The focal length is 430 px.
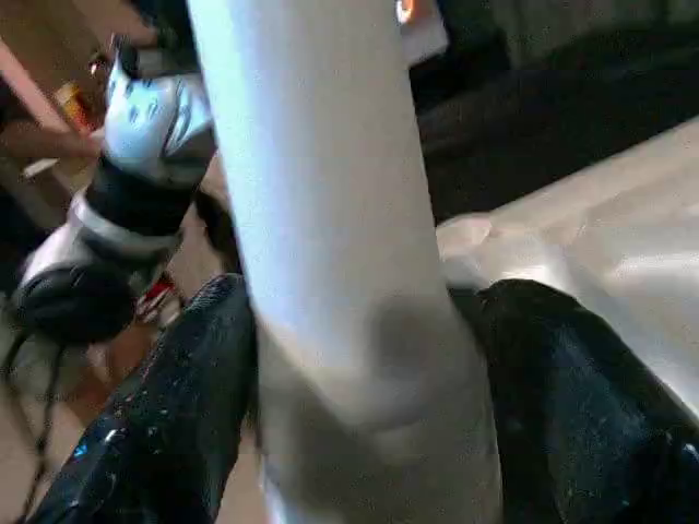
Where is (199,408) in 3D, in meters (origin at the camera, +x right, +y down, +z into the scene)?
(-0.022, 0.022, 0.065)

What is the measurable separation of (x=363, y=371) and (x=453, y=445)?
23 mm

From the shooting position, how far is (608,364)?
0.065 m

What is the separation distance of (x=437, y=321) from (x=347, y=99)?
43 millimetres

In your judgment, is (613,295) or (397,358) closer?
(397,358)

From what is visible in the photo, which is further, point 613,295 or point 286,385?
point 613,295

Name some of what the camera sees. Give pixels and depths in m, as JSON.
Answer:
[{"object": "tube", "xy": [329, 218], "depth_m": 0.076}]

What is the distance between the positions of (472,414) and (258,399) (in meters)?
0.042

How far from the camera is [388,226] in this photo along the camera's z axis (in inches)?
3.06

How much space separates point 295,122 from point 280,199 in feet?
0.045

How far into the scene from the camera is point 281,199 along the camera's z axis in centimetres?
7.8

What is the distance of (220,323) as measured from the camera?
0.253 feet

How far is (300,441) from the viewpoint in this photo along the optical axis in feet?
0.271

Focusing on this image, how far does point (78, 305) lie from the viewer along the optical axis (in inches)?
11.33

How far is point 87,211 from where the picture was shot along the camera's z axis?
0.941 feet

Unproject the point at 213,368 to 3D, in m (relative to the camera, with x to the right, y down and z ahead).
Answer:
(-0.022, 0.017, 0.070)

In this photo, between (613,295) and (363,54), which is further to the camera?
(613,295)

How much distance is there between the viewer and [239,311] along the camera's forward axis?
82mm
